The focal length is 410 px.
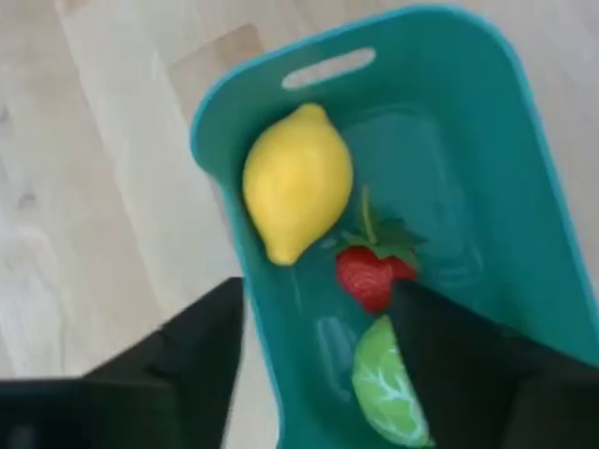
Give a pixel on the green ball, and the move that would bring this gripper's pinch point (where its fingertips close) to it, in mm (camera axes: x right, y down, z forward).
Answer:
(388, 387), offset (24, 34, 24)

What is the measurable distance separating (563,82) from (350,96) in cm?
8.7

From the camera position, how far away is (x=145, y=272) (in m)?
0.20

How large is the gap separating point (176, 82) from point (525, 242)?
167mm

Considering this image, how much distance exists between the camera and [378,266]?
154 mm

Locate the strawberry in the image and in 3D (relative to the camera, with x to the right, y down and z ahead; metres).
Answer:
(367, 271), at (0.025, 0.018, 0.154)

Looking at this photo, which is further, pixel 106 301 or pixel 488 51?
pixel 106 301

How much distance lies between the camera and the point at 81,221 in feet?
0.67

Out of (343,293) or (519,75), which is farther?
(343,293)

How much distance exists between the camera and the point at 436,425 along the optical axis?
0.275 ft

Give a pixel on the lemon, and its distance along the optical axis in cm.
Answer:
[297,181], 14.7 cm

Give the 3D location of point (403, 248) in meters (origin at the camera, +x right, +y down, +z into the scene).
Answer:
(0.041, 0.010, 0.162)

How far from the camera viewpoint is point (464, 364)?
7.2 cm

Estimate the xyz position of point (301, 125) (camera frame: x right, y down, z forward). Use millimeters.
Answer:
(0, -36, 149)

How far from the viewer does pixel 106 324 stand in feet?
0.66

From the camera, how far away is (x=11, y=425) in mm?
35

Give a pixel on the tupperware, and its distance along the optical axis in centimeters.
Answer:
(214, 112), 13.7 centimeters

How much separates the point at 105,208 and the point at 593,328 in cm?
20.3

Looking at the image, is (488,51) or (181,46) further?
(181,46)

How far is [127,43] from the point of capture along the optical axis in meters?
0.20

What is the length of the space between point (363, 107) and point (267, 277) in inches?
3.25
